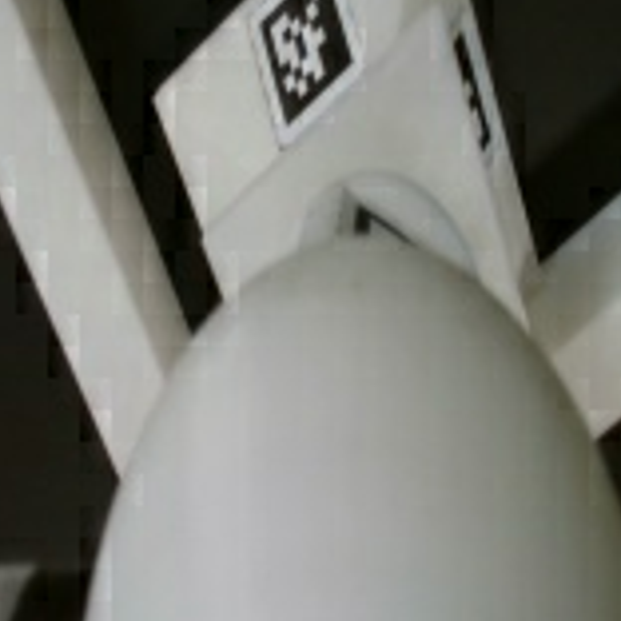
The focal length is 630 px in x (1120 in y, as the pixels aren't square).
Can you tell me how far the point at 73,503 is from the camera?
8.40 inches

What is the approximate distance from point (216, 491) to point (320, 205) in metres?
0.06

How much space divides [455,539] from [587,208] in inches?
5.98

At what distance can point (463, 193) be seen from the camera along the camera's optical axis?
13.2cm

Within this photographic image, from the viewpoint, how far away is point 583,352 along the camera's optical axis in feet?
0.57

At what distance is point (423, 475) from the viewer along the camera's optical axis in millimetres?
70

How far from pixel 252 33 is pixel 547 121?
91 mm

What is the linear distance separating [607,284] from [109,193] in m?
0.14

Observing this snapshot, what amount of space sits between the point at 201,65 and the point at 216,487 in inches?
4.57

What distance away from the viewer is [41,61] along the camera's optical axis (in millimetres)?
155

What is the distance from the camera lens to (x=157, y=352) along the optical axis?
17.1 cm

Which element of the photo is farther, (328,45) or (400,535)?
(328,45)

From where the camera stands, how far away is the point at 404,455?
0.07 m

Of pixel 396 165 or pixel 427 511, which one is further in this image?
pixel 396 165

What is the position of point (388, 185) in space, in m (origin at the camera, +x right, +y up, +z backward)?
(0.016, 0.015, -0.130)

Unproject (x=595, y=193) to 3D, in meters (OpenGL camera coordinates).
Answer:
(0.089, 0.021, -0.198)

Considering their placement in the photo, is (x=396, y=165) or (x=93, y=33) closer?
(x=396, y=165)

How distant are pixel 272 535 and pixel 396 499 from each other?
0.01m

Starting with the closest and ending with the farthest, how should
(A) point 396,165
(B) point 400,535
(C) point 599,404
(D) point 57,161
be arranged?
(B) point 400,535 < (A) point 396,165 < (D) point 57,161 < (C) point 599,404

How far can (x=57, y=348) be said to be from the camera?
0.660ft

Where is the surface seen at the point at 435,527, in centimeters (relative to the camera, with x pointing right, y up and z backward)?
(1.4, -1.3, -6.8)

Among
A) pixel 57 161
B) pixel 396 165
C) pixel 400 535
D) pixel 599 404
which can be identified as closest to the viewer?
pixel 400 535

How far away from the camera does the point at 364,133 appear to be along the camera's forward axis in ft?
0.42
